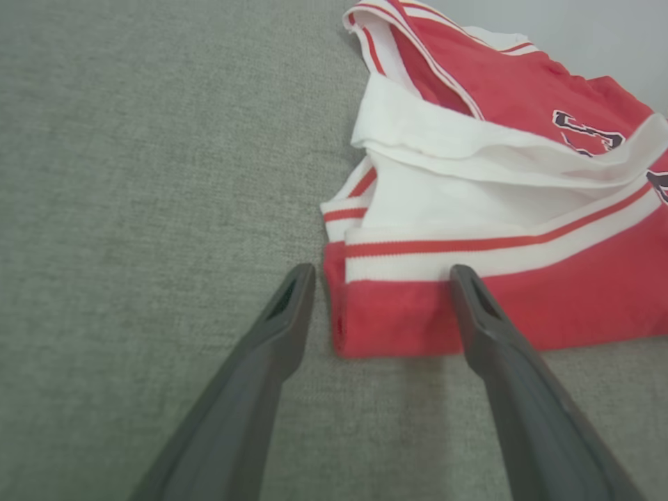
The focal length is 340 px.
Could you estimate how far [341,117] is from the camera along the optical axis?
15.4 centimetres

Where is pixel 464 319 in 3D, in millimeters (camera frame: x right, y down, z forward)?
(36, 19, 89)

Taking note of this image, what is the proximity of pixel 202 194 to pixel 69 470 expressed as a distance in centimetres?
8.0

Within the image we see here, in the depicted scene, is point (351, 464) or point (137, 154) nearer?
point (351, 464)

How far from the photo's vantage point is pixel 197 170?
0.121 metres

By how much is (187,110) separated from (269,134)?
1.22 inches

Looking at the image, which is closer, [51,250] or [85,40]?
[51,250]

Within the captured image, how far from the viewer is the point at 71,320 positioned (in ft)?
0.296

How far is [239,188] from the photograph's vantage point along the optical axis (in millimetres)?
121

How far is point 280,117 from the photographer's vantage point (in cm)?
14.4

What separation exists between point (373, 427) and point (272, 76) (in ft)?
0.490

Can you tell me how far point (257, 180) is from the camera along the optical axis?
0.124 m

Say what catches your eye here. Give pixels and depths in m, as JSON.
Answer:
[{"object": "grey tabletop", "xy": [64, 209], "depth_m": 0.104}]

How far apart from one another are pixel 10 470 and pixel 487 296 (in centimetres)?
11.8

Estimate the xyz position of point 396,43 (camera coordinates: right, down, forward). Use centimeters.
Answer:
(3.6, -11.7, 19.0)

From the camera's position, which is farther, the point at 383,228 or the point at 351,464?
the point at 383,228

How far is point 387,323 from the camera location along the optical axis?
10.1 cm

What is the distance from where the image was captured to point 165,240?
0.106 m
